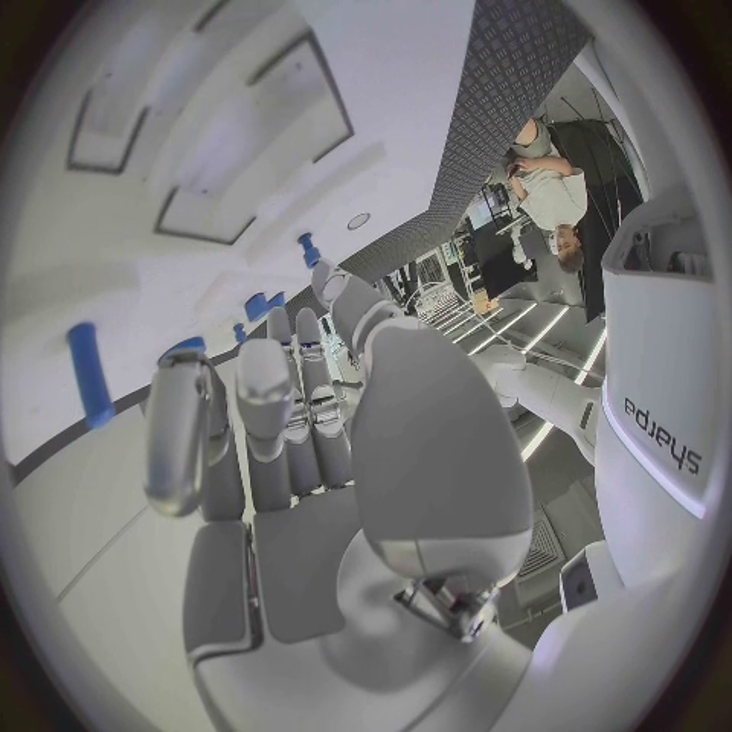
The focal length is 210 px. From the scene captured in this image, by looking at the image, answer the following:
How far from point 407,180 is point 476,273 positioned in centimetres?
307.7

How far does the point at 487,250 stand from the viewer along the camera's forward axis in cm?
199.5

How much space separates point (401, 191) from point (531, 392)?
452 mm

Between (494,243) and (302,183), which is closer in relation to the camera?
(302,183)

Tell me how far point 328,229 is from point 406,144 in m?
0.082

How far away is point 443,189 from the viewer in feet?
0.637

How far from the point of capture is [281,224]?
4.54 inches

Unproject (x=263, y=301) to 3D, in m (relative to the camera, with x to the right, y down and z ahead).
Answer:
(-0.097, -0.052, 0.193)

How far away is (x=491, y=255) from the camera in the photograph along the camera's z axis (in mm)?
2014

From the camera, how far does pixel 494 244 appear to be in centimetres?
195.0

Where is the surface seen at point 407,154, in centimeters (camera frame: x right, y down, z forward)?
(3.4, -11.6, 11.0)

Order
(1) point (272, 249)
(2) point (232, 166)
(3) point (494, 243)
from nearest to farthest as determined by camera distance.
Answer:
(2) point (232, 166) → (1) point (272, 249) → (3) point (494, 243)

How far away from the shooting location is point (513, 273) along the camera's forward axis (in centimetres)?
208.1

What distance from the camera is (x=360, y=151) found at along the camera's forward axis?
9.1cm

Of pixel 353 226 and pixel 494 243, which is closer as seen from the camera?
pixel 353 226

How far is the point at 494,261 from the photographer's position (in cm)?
204.3

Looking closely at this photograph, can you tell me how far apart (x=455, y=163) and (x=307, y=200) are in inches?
5.88

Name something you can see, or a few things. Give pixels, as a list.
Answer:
- blue peg (89,374)
